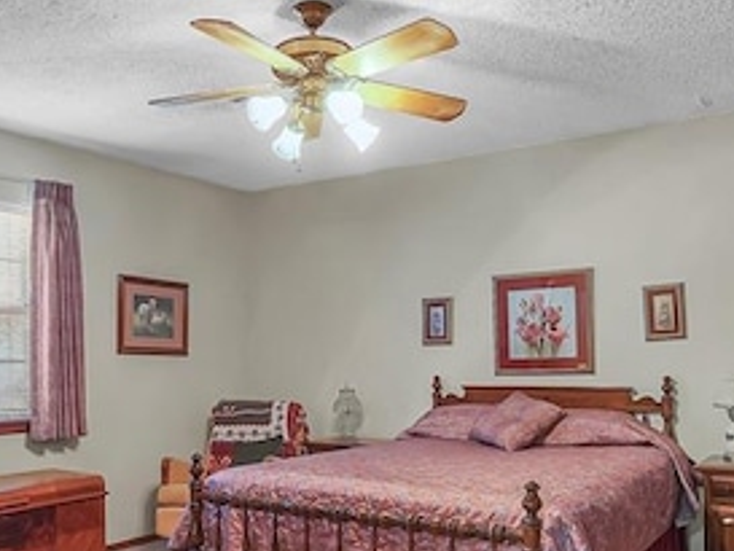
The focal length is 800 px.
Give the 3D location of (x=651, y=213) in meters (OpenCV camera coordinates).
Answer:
(1.73, -0.36, 4.98)

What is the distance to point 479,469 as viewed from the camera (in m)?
3.67

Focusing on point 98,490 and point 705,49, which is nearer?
point 705,49

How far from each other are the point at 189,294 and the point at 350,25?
315cm

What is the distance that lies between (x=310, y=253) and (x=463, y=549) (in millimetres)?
3803

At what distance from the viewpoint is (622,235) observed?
5061 mm

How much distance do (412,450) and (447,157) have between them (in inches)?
90.5

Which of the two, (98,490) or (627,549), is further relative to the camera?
(98,490)

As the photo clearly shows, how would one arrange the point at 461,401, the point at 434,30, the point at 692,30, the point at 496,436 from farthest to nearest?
the point at 461,401, the point at 496,436, the point at 692,30, the point at 434,30

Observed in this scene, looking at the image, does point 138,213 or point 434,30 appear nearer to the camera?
point 434,30

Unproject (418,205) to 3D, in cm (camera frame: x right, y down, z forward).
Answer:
(37, -49, 591)

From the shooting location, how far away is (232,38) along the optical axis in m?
2.80

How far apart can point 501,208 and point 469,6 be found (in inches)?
93.7

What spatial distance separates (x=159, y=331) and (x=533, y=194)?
2.80 meters

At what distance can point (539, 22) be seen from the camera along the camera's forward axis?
3.46 m

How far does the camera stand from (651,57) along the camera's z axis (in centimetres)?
389

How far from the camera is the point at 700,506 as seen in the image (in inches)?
172

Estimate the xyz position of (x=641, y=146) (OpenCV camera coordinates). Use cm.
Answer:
(168, -77, 505)

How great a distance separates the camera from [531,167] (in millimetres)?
5436

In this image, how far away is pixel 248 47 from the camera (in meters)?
2.88

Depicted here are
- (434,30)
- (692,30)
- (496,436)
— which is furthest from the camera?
(496,436)

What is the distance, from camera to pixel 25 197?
5.00 m

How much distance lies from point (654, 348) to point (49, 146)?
13.1 feet
